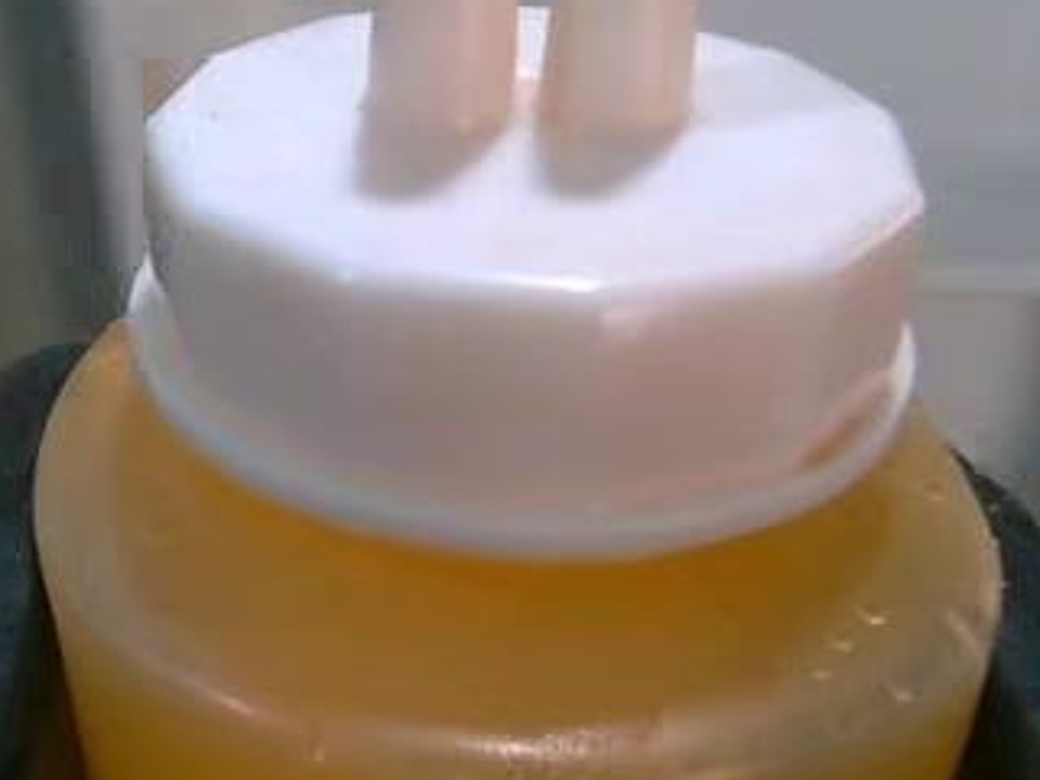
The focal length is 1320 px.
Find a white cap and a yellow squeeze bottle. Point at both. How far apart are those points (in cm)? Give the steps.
White cap: pixel (411, 287), depth ≈ 5.3 cm
Yellow squeeze bottle: pixel (521, 550), depth ≈ 5.5 cm
Offset in the image plane ≈ 1.2 cm
Depth offset = 5.5 − 5.3 = 0.2 cm
Straight-line distance = √(offset in the image plane² + depth offset²) = √(1.2² + 0.2²) = 1.2 cm
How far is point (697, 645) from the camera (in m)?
0.056
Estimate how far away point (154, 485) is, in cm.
6.2
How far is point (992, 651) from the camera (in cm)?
6.1
